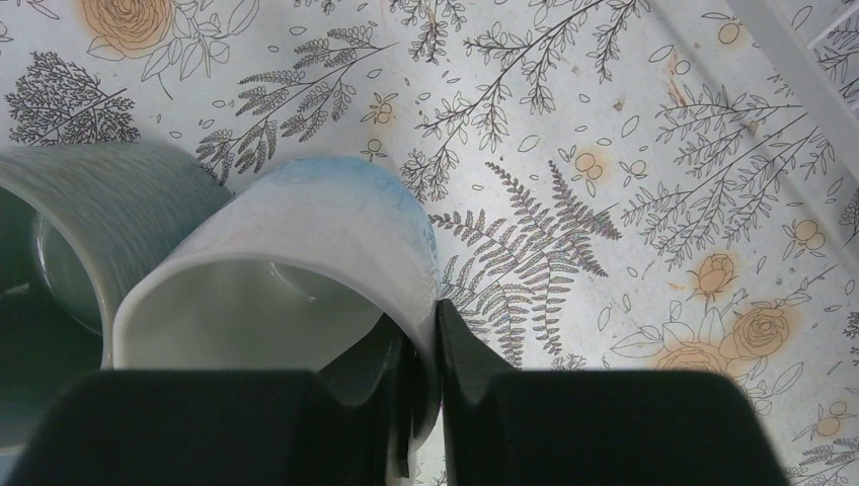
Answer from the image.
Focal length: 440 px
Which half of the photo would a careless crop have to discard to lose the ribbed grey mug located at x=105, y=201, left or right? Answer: left
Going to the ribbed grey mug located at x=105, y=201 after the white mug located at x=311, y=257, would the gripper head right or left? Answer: left
